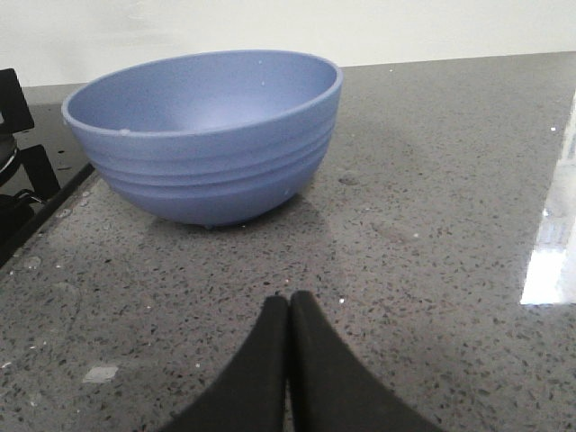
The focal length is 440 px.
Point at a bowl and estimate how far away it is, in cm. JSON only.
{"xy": [205, 135], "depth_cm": 18.1}
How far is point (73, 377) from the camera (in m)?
0.171
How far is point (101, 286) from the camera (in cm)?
21.6
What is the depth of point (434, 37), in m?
0.521
